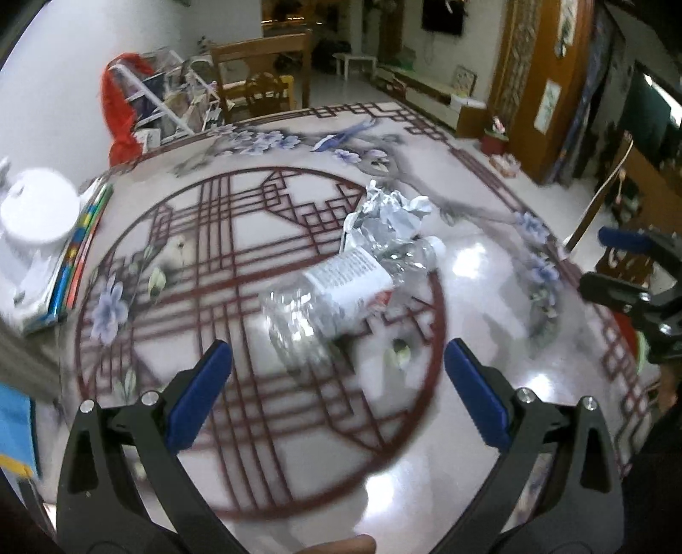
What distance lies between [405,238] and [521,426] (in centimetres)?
19.1

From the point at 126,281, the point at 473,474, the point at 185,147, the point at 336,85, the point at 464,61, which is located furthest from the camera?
the point at 336,85

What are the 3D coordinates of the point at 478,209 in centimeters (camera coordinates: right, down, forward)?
(19.4, -8.1, 32.2)

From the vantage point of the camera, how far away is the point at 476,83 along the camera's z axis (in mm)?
1960

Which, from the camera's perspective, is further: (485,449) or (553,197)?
(553,197)

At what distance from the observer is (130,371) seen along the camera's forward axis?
0.18 meters

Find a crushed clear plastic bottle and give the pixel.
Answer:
(337, 294)

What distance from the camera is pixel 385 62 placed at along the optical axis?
3.11m

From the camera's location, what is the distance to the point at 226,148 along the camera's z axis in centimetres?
42.3

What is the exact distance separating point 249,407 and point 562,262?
0.41 m

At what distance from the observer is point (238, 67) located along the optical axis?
2.25 meters

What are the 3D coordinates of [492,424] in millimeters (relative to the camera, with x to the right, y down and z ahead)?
(48, 49, 61)

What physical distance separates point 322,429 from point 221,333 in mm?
120

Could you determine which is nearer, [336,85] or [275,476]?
[275,476]

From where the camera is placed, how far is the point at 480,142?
216.7cm

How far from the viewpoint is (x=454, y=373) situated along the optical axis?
9.6cm

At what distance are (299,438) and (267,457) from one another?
3.0 centimetres

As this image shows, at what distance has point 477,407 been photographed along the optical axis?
72mm

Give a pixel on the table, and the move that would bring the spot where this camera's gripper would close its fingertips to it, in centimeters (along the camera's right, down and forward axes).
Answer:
[455, 440], offset (9.1, 10.1, 2.7)
